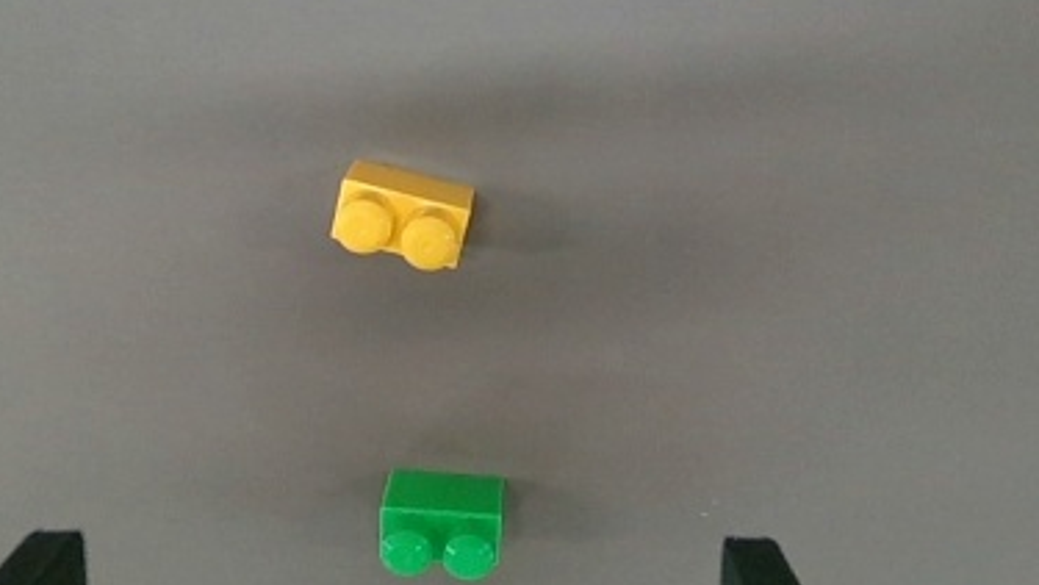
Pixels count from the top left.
the small orange-yellow two-stud plastic block, width
(Unit: inches)

Close to 1.6 inches.

Along its longest axis, how long is the small orange-yellow two-stud plastic block, in inches?

About 2.4 inches.

Grasp planning: width of the green brick, in inches?

About 2.4 inches across.

